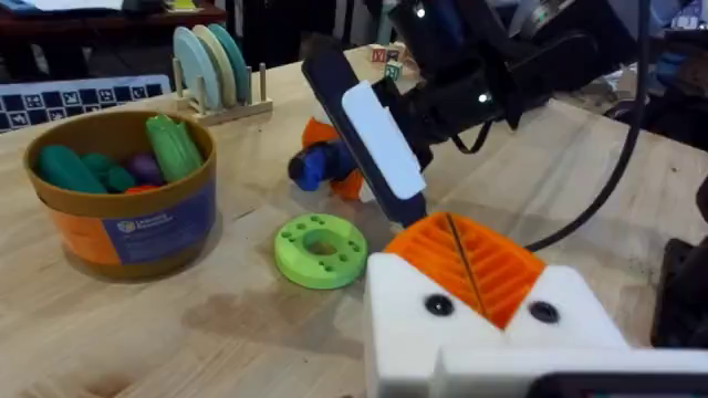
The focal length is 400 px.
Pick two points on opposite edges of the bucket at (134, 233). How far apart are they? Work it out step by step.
True size ≈ 15.5 cm
Opposite edges: (120, 112), (120, 279)
Size in pixels = 279 - 112 = 167 px
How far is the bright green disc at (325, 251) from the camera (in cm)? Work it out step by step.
True size ≈ 8.5 cm
Opposite edges: (276, 251), (366, 251)
Size in pixels = 366 - 276 = 90 px
Distance = focal length × true size / size in pixels = 400 × 8.5 / 90 = 37.8 cm
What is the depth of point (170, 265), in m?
0.346
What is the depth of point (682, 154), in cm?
72.9
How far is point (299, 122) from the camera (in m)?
0.623
